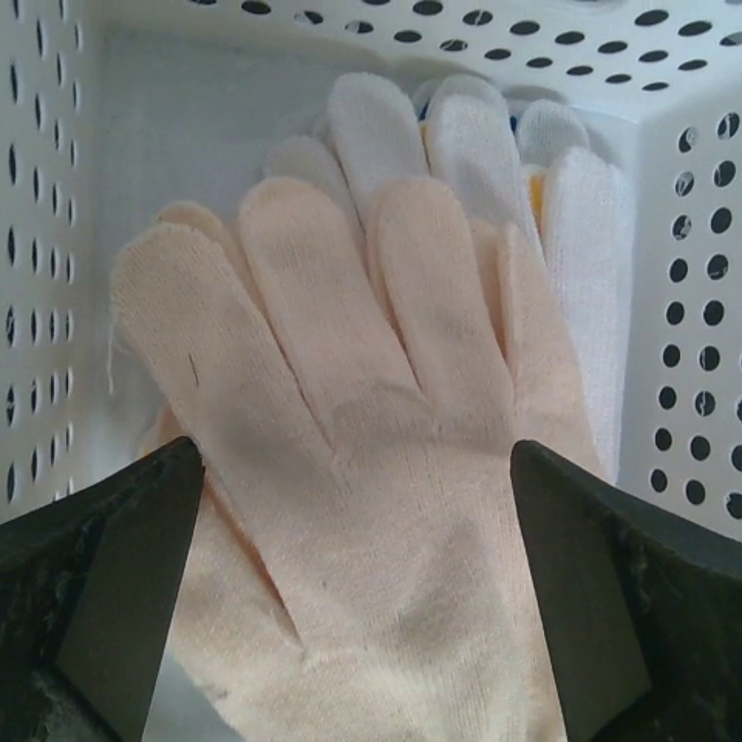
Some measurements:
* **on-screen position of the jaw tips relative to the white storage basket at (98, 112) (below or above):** below
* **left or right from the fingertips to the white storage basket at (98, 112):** left
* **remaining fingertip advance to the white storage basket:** 9 centimetres
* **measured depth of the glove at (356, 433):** 15 centimetres
